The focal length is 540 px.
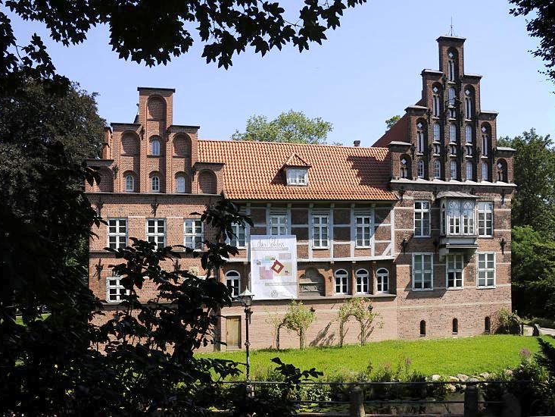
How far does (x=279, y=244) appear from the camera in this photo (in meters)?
23.8

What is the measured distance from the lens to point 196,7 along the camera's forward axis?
4.91m

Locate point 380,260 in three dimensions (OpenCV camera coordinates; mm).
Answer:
(4812, 2424, 25059)

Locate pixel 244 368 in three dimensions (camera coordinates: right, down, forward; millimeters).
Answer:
(-1086, 5314, 17854)

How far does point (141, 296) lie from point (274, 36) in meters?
18.4

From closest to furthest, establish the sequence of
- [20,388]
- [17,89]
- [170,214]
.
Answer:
[20,388]
[17,89]
[170,214]

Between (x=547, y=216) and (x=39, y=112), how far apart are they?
110 ft

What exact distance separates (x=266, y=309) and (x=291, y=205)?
4782mm

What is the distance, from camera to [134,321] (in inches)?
175

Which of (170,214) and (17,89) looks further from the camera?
(170,214)

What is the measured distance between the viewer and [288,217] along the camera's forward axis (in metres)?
24.3

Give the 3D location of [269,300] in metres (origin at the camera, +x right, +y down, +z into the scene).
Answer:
(-0.33, 4.04, 23.55)

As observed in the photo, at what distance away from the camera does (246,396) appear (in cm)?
410

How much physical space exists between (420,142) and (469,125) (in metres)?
2.94

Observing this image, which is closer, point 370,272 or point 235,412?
point 235,412

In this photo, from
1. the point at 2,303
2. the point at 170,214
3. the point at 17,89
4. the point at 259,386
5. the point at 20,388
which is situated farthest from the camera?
the point at 170,214

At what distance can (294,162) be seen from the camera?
24786 mm

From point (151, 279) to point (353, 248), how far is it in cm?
2058

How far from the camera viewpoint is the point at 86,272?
505 cm

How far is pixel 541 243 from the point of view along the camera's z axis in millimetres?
29740

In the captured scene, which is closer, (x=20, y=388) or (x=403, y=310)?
(x=20, y=388)

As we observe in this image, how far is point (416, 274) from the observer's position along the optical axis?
2546cm

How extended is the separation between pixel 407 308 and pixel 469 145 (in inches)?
343
